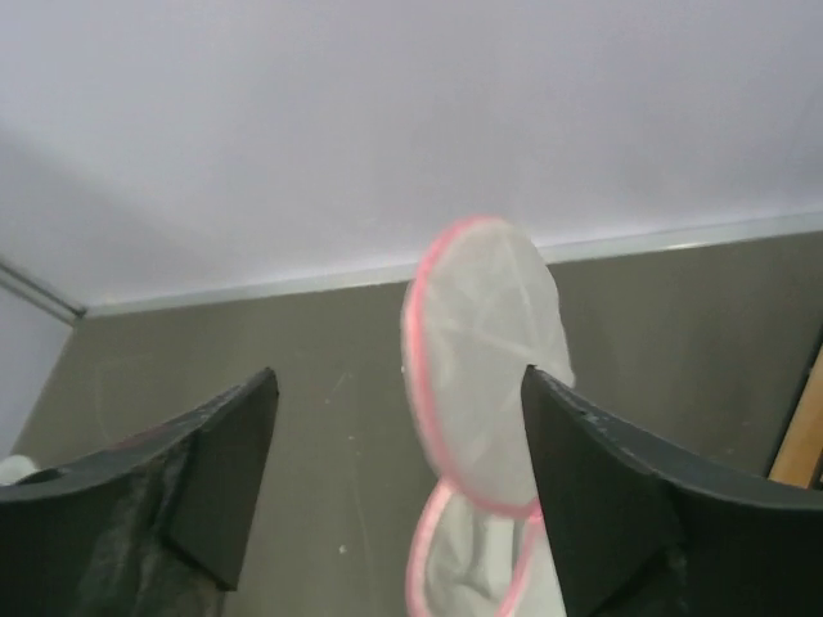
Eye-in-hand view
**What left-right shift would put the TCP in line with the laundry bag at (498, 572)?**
Something like 7.3 cm right.

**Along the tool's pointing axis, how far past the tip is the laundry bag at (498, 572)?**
1.6 cm in the pointing direction.

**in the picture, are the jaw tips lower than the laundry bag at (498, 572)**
No.

